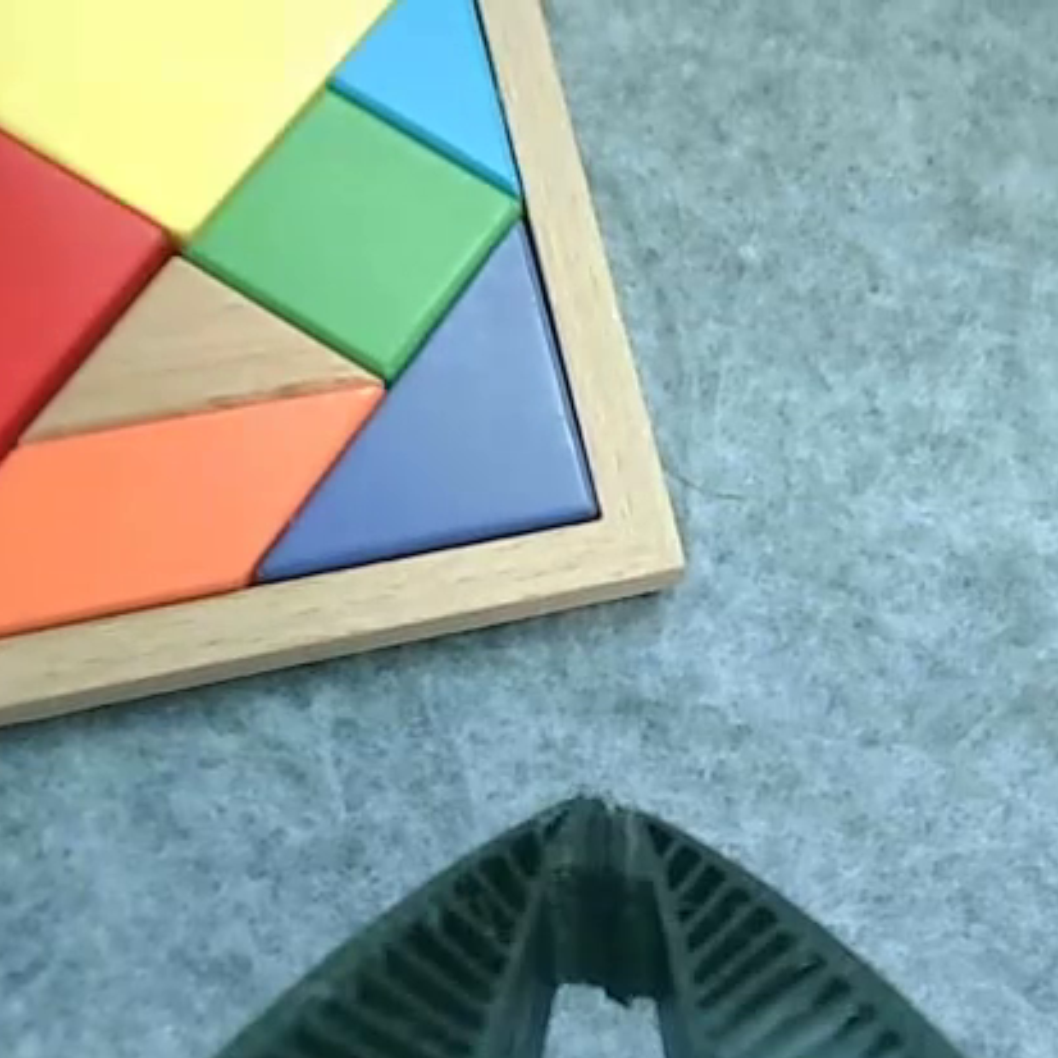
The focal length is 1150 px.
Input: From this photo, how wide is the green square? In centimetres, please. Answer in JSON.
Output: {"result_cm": 4}
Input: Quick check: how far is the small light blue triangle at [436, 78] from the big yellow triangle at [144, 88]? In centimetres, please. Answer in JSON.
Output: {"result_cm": 4}
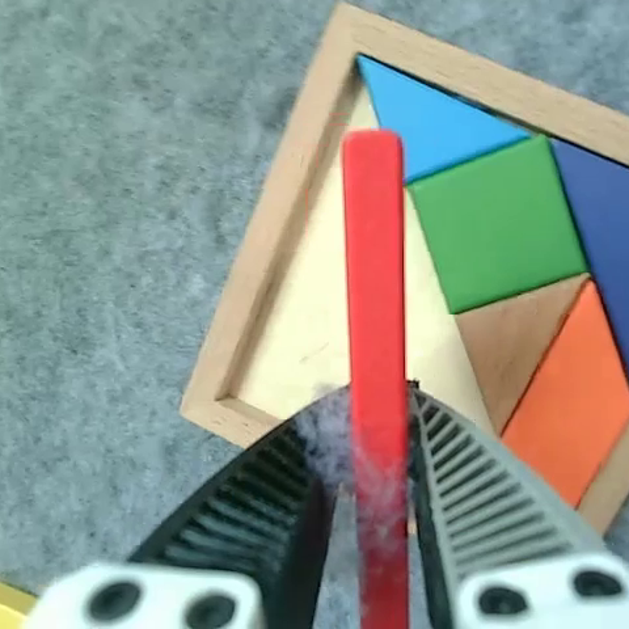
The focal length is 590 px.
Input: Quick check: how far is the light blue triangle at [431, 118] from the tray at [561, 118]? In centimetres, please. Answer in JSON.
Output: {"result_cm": 3}
